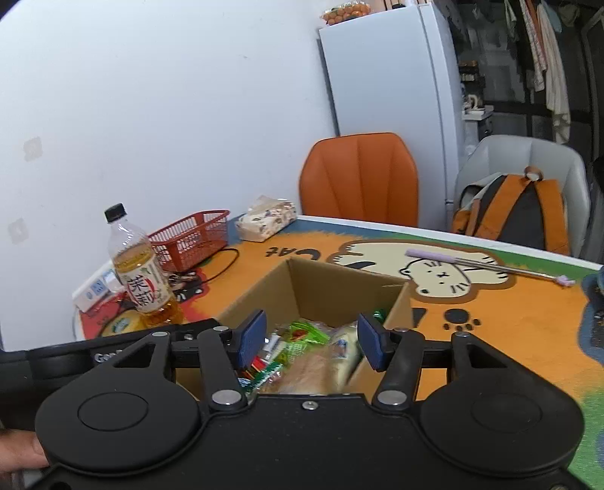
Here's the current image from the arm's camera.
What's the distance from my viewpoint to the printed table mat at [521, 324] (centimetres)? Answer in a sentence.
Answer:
From the viewpoint of this photo, the printed table mat at [521, 324] is 28.4cm away.
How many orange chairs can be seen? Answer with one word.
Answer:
One
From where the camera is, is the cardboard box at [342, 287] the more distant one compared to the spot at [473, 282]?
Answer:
No
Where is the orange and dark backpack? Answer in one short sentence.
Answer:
The backpack is on the grey chair.
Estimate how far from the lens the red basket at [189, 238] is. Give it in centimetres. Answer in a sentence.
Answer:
In this image, the depth of the red basket at [189, 238] is roughly 58.1cm.
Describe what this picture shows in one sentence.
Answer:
A black gripper is held over a table with a colourful cartoon cover, where an open cardboard box of packaged items sits near a bottle, a basket and a pack of tissues, with chairs and a tall white fridge behind.
